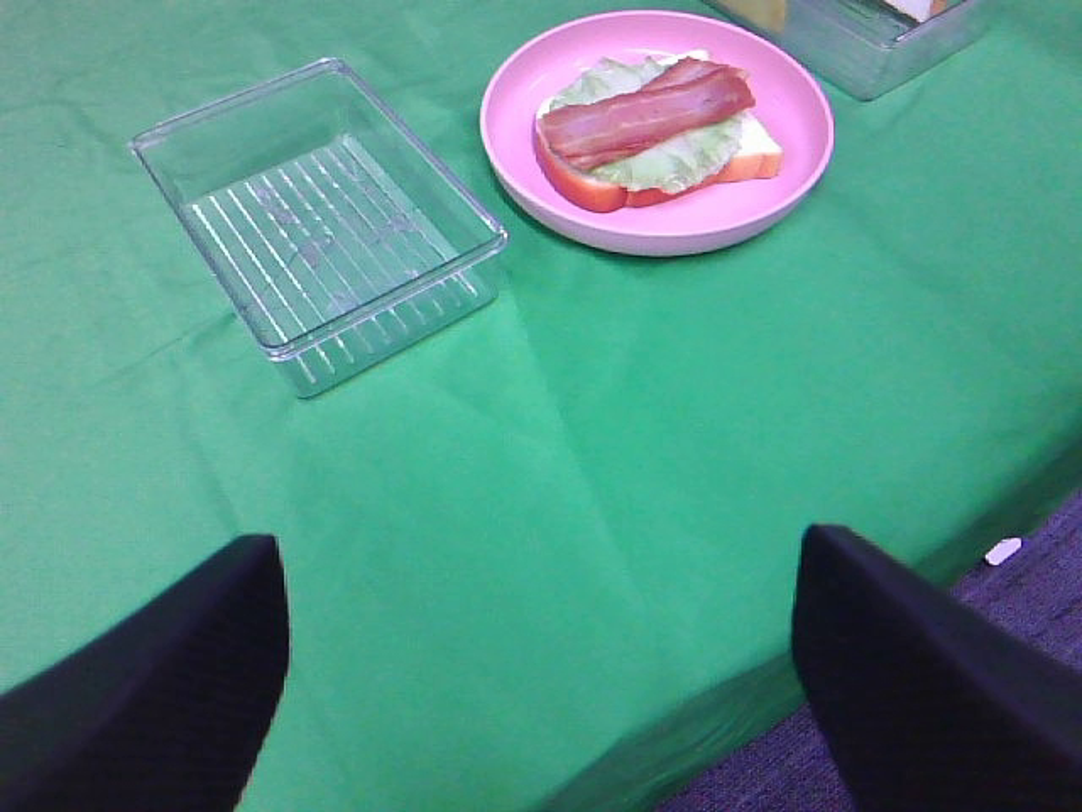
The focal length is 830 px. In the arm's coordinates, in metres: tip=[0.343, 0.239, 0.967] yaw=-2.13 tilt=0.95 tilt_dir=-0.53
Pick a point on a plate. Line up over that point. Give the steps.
Plate: pixel (712, 219)
Spot straight below the gripper: (538, 801)
Error right in the picture ≈ 0.100 m
Error up in the picture ≈ 0.304 m
Picture right, in the arm's axes = (cos(yaw), sin(yaw)) = (cos(-2.13), sin(-2.13)) = (-0.531, -0.848)
Picture up, in the arm's axes = (-sin(yaw), cos(yaw)) = (0.848, -0.531)
Move = error right × picture right + error up × picture up = 0.100 × (-0.531, -0.848) + 0.304 × (0.848, -0.531) = (0.205, -0.246) m
New position = tip + move = (0.343, 0.239) + (0.205, -0.246) = (0.548, -0.007) m
Distance to move = √(0.205² + (-0.246)²) = 0.320 m
Lined up before moving (within 0.02 m)? 0.320 ≥ 0.02, so no
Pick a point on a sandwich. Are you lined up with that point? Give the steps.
Sandwich: pixel (644, 134)
Spot straight below the gripper: (538, 801)
Error right in the picture ≈ 0.061 m
Error up in the picture ≈ 0.348 m
Picture right, in the arm's axes = (cos(yaw), sin(yaw)) = (cos(-2.13), sin(-2.13)) = (-0.531, -0.848)
Picture up, in the arm's axes = (-sin(yaw), cos(yaw)) = (0.848, -0.531)
Move = error right × picture right + error up × picture up = 0.061 × (-0.531, -0.848) + 0.348 × (0.848, -0.531) = (0.263, -0.237) m
New position = tip + move = (0.343, 0.239) + (0.263, -0.237) = (0.606, 0.002) m
Distance to move = √(0.263² + (-0.237)²) = 0.354 m
Lined up (within 0.02 m)? 0.354 ≥ 0.02, so no
